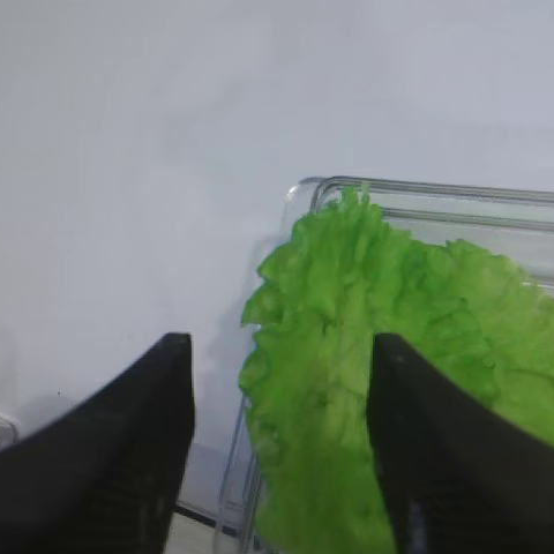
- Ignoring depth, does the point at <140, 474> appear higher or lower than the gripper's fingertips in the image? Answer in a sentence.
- In the image, the point at <140, 474> appears lower than the gripper's fingertips.
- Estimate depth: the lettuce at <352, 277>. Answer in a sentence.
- The camera's distance to the lettuce at <352, 277> comes out to 19 centimetres.
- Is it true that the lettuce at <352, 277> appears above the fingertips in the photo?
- Yes.
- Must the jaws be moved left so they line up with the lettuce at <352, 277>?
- no
